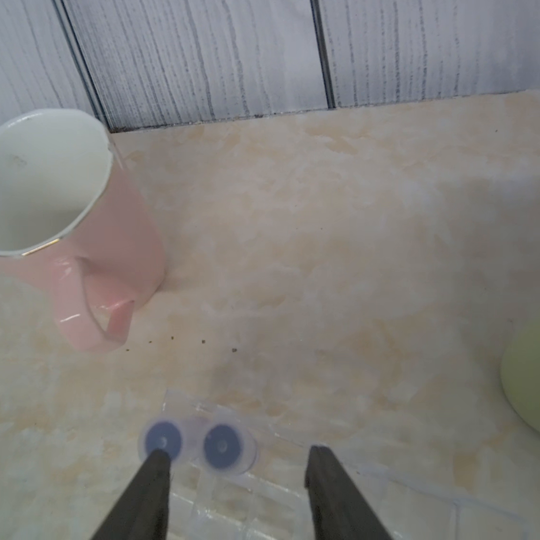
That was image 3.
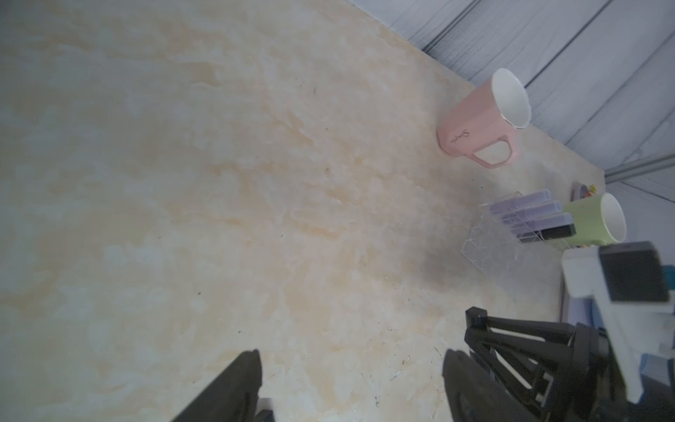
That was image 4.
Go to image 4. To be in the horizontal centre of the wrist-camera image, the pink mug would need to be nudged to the left.
